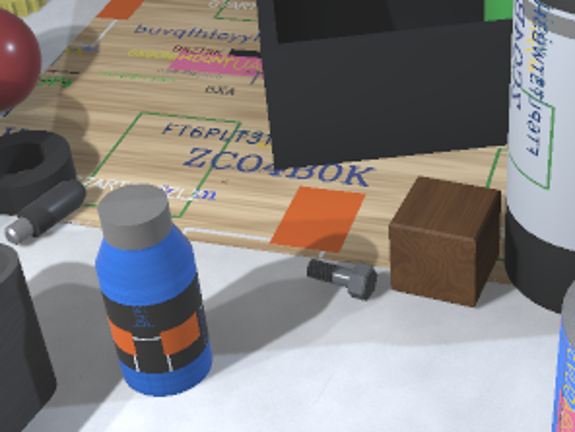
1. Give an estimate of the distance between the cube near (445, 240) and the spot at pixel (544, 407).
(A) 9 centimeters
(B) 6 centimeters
(A)
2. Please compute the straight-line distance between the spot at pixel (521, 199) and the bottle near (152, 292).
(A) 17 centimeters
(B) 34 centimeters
(A)
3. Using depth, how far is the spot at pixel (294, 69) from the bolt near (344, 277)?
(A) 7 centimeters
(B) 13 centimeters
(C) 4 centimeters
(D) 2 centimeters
(B)
